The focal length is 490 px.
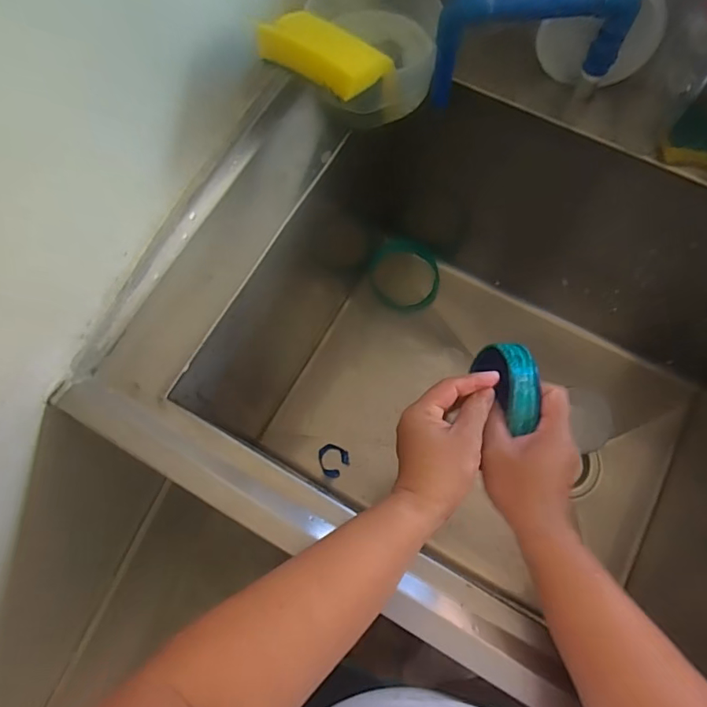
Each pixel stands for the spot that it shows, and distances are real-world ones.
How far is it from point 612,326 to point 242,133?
2.563 ft

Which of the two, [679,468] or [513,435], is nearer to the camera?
[513,435]

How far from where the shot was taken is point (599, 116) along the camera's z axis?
551 millimetres

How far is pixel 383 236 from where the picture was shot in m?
0.910

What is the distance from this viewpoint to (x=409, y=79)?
528 millimetres

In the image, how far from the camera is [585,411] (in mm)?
800

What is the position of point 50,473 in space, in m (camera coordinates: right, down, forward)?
(-0.302, 0.120, 0.486)

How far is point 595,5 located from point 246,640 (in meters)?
0.568

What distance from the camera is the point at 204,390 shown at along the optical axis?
50.7 cm

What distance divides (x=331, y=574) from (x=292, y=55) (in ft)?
1.350

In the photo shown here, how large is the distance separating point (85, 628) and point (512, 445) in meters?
0.670

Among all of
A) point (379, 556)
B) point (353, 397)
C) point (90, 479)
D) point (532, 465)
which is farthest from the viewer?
point (353, 397)

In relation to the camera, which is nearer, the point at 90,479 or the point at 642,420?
the point at 90,479

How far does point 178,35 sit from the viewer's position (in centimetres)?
42.8

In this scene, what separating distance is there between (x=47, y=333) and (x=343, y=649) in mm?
339

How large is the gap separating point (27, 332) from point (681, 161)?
0.626m

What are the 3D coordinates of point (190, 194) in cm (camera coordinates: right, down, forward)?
(-16.4, -16.0, 49.4)

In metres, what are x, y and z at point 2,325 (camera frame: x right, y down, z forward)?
(-0.259, -0.021, 0.361)

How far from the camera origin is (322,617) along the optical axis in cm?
31.3

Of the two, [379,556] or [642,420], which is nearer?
[379,556]

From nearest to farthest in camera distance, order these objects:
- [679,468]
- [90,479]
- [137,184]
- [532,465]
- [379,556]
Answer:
[379,556]
[532,465]
[137,184]
[90,479]
[679,468]

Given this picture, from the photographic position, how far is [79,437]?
50.9 cm

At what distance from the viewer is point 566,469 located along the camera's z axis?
38.2 cm
